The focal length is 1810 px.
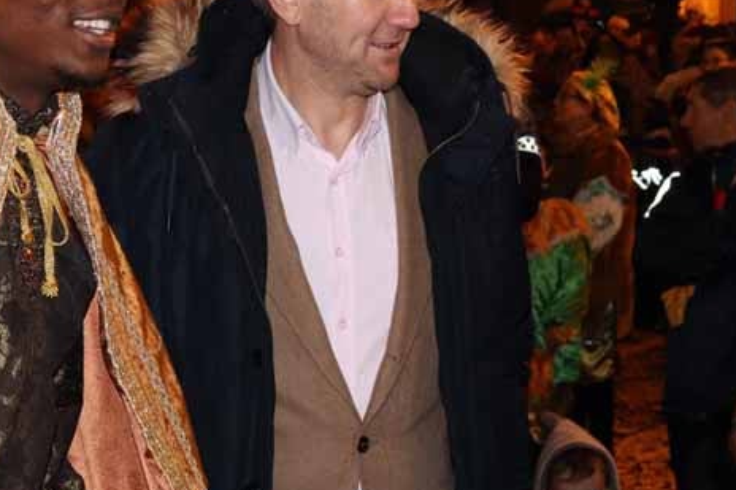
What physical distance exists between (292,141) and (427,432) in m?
0.72

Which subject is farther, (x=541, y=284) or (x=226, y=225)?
(x=541, y=284)

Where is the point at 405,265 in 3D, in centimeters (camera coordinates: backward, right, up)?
(-406, 8, -5)

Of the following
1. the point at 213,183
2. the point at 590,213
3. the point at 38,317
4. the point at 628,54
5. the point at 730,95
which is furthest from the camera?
the point at 628,54

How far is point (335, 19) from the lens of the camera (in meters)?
3.94

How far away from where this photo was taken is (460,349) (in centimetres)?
402

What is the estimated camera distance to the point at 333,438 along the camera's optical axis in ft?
12.9

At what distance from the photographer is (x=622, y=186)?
9008 mm

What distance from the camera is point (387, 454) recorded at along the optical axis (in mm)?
3963

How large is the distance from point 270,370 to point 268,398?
0.06m

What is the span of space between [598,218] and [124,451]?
5755mm

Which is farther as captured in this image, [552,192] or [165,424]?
[552,192]

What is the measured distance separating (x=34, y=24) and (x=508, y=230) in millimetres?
1511

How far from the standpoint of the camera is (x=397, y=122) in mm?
4186

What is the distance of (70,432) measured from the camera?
10.5ft

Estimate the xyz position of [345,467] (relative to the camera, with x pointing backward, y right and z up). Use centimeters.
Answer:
(-393, -5, -48)

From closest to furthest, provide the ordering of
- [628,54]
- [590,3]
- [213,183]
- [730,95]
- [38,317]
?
[38,317], [213,183], [730,95], [628,54], [590,3]

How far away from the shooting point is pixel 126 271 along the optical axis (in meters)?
3.27

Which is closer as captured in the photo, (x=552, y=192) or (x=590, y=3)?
(x=552, y=192)

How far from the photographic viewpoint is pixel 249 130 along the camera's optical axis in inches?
159

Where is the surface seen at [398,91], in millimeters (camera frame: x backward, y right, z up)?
(-4266, 73, 363)

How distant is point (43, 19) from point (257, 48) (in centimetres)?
123

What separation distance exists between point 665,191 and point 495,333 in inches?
137
